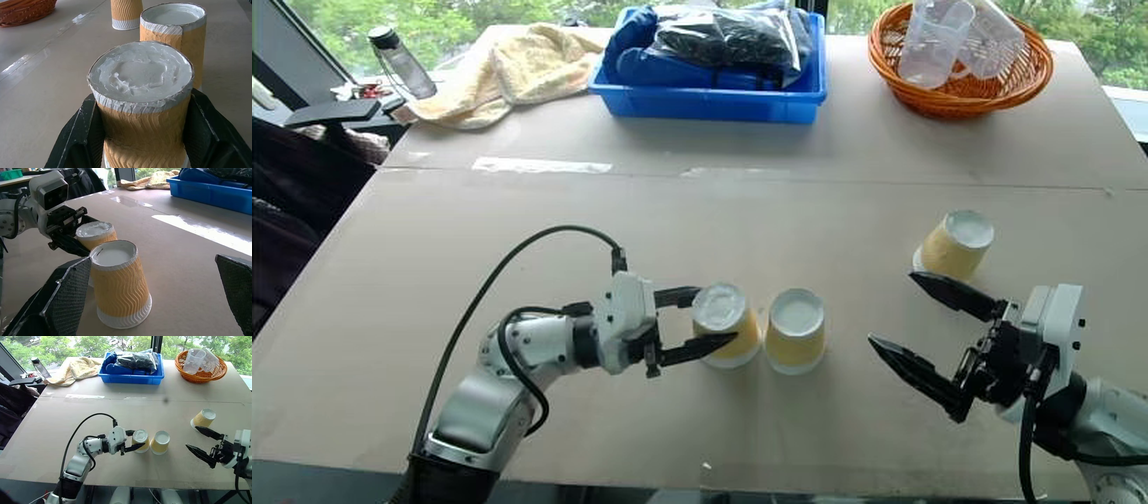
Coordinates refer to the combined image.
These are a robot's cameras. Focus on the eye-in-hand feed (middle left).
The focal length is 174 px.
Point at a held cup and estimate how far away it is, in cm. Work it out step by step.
Pixel: (94, 236)
Opposite edges: (79, 240), (113, 226)
Apparent size = √((113 − 79)² + (240 − 226)²) = 37 px
True size ≈ 5.0 cm
Distance from the camera = focal length × true size / apparent size = 174 × 5.0 / 37 = 23.5 cm
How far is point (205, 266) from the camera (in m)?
0.267
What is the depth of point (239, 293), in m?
0.077
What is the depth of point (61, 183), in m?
0.251
